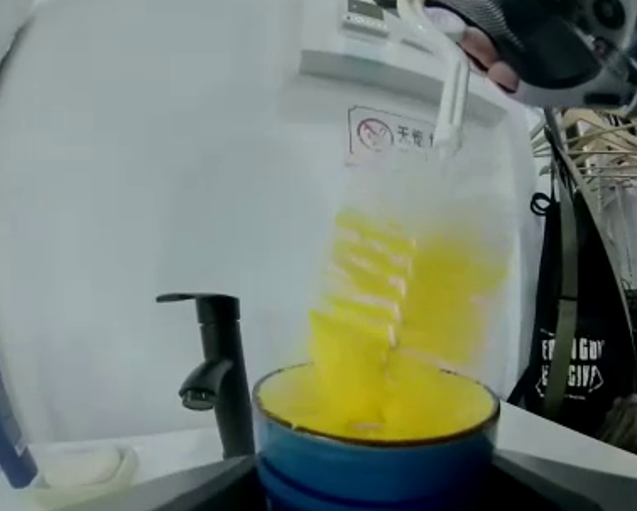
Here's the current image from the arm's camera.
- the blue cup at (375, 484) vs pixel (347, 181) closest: The blue cup at (375, 484).
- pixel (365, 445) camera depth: 5.0 centimeters.
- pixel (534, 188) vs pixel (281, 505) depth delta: 39.2 centimeters.
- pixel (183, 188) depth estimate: 35.6 centimeters.
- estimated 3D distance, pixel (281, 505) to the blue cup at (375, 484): 4.0 centimeters.
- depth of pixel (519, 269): 41.9 centimeters.
